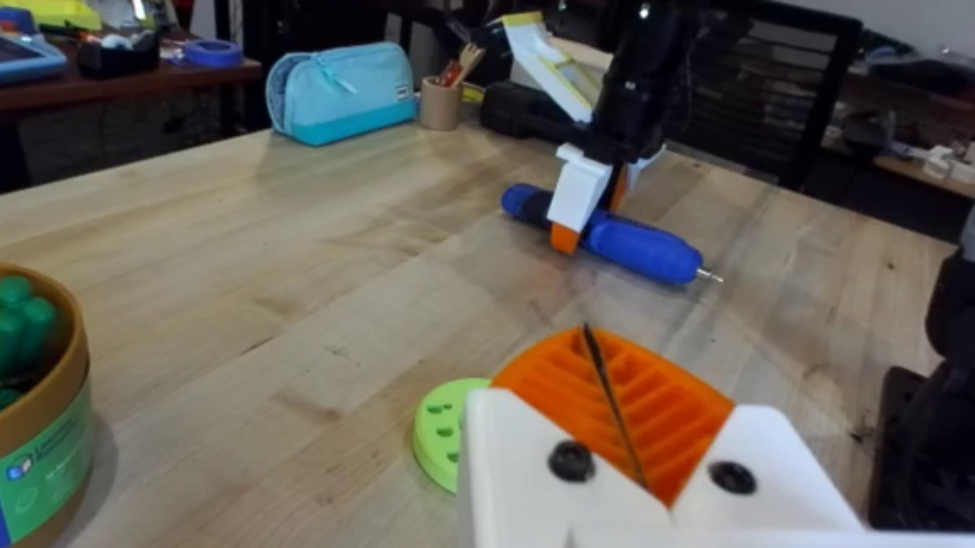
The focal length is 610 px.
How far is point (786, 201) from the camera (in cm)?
74.8
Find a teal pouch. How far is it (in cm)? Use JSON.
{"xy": [351, 93], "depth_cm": 71.7}
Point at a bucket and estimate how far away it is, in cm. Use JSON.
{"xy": [19, 472], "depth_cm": 24.7}
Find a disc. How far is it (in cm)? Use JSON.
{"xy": [446, 429], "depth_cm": 35.3}
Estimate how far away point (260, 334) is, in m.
0.424
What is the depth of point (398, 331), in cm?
44.6
